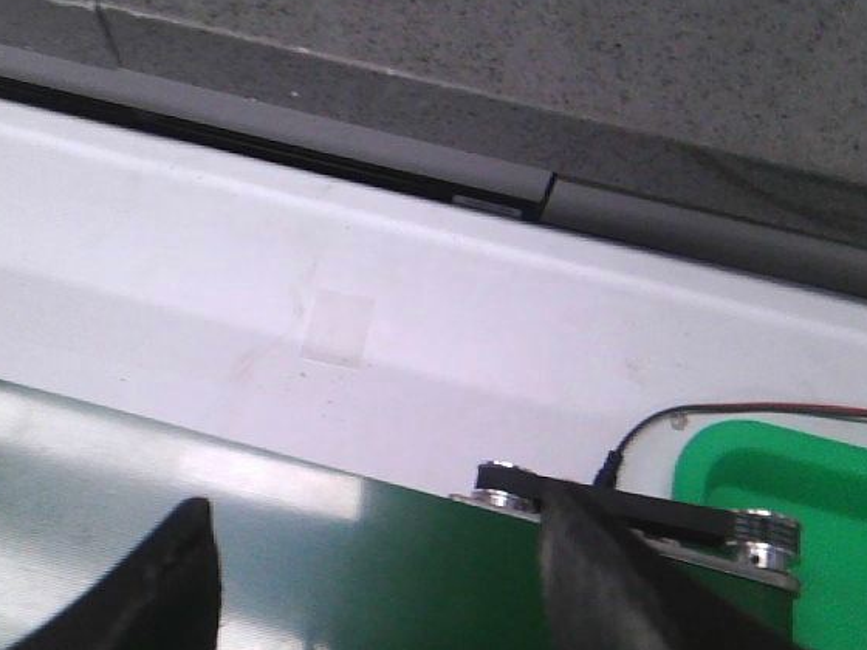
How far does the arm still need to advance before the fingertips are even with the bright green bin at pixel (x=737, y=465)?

approx. 19.7cm

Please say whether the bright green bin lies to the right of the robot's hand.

yes

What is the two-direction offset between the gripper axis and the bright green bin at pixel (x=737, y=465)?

right: 15.9cm, down: 10.0cm

